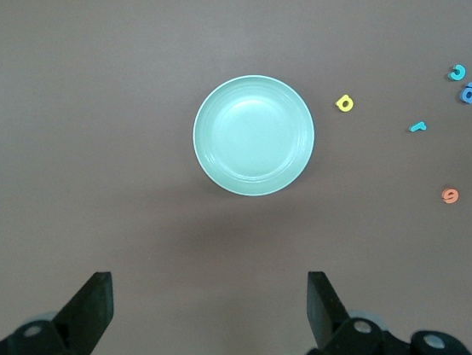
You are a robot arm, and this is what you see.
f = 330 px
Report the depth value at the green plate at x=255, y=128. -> 56 cm
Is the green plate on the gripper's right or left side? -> Right
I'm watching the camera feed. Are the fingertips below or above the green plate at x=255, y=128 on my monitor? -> Below
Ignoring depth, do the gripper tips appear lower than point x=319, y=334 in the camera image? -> No
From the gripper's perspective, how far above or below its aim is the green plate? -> 7 cm up
